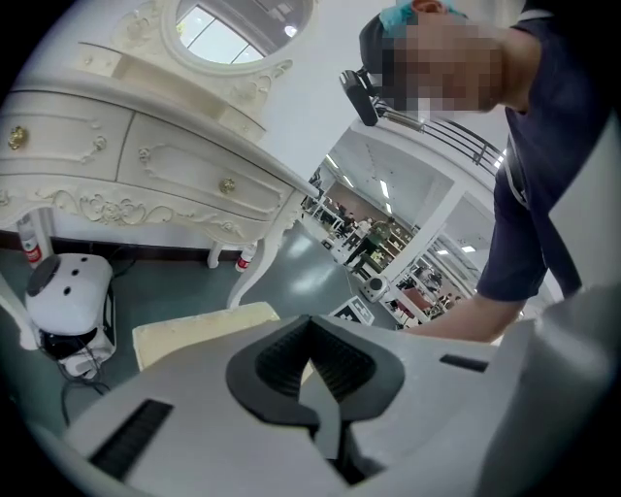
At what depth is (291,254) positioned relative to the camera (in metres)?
1.797

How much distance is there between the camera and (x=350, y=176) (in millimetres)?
5457

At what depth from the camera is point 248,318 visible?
0.327 meters

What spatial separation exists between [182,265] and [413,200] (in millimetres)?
5112

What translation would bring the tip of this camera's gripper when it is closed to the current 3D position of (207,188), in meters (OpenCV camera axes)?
(-0.207, -0.166, 0.132)

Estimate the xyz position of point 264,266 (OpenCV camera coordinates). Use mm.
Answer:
(-172, 78, 545)

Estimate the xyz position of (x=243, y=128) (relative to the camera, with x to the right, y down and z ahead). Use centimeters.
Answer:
(-22.5, -40.0, 39.4)

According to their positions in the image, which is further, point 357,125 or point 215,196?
point 357,125

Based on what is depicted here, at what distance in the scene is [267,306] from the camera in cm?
40.7

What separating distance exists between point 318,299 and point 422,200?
13.126 feet

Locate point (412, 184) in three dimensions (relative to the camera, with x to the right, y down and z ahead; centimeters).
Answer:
(263.4, -156.4, 312.4)

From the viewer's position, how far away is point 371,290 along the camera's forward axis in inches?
82.56

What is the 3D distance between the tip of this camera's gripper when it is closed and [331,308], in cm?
142.1

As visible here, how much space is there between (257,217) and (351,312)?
0.310m

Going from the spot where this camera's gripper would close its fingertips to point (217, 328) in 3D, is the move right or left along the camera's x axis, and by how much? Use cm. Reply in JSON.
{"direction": "left", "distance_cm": 20.1}

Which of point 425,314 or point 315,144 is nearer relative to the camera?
point 315,144

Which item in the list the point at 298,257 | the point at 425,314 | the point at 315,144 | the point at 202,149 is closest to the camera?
the point at 202,149

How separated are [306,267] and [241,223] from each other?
1463 millimetres

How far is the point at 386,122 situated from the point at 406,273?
2.869 metres

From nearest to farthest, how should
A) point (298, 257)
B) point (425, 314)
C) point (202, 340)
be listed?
point (202, 340), point (298, 257), point (425, 314)

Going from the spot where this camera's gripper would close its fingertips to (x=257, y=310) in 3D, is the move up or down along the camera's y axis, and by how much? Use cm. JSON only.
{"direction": "down", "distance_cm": 12.0}

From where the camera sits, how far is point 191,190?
0.740 feet

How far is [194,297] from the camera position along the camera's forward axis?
627 mm

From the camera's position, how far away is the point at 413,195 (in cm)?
351.2

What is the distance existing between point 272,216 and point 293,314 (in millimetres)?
867

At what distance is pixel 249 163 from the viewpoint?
257mm

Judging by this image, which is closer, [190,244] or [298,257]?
[190,244]
